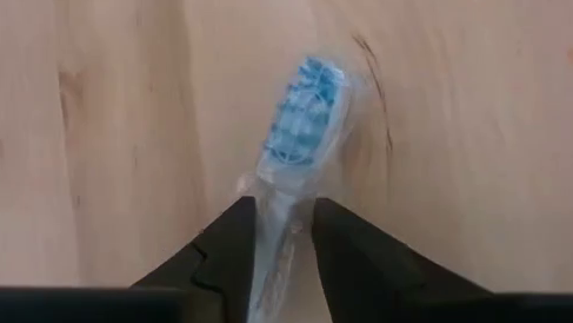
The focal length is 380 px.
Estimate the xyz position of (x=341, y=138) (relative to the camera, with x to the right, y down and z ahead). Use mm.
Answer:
(15, -6, 104)

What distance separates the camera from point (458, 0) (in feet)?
0.328

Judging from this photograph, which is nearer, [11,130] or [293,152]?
[293,152]

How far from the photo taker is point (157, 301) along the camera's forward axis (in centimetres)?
3.4

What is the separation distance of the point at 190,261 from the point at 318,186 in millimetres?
43

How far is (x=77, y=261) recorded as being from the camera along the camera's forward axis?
0.118 metres

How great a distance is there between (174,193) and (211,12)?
0.055m

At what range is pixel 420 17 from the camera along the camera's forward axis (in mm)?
102

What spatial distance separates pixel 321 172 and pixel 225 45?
0.156 ft

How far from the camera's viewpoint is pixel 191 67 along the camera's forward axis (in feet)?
0.368

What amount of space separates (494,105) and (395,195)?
0.033 m

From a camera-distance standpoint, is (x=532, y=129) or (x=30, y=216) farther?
(x=30, y=216)

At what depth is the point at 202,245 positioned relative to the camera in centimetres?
7.3

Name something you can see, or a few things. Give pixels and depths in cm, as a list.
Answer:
- toothbrush (298, 125): 9.2 cm

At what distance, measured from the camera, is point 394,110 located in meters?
0.102

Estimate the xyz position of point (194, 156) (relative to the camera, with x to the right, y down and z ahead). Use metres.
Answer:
(-0.027, -0.002, 0.112)

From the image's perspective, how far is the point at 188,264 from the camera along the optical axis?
65mm

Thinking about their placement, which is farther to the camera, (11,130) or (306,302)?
(11,130)
